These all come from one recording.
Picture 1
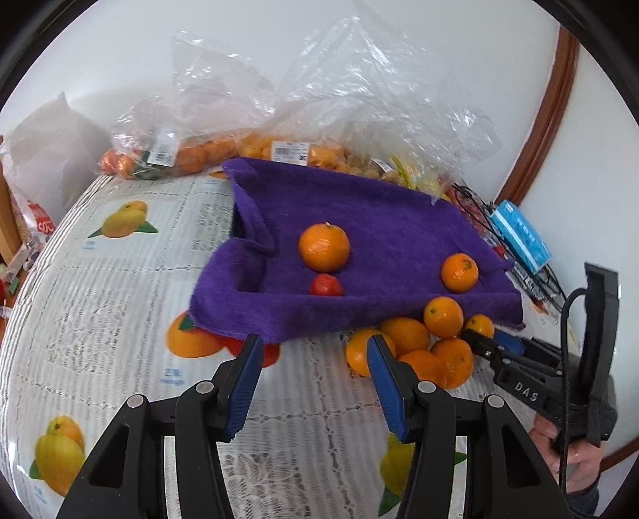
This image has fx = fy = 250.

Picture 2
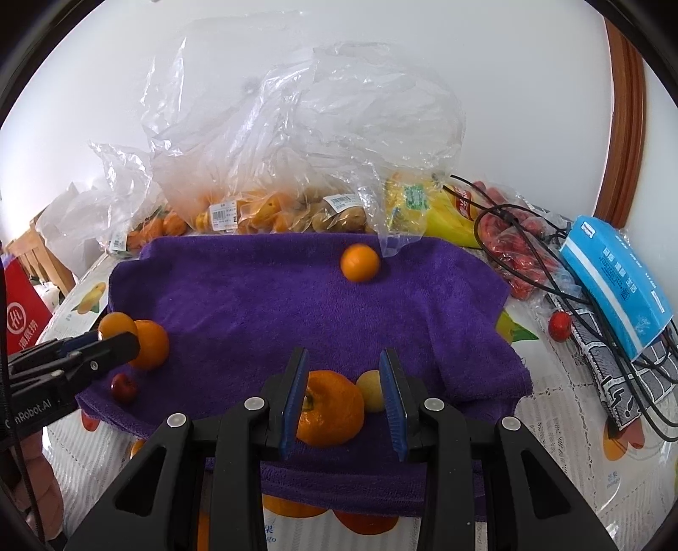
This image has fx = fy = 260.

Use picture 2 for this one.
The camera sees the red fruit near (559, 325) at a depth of 0.170 metres.
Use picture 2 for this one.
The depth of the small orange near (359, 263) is 0.227 metres.
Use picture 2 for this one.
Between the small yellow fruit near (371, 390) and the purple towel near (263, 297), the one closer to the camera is the small yellow fruit.
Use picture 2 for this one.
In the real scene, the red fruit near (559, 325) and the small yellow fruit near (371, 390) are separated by 0.179 metres, point to point.
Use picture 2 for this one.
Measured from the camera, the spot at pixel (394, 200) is 0.266 metres away.
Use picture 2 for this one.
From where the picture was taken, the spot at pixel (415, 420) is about 0.070 metres away.
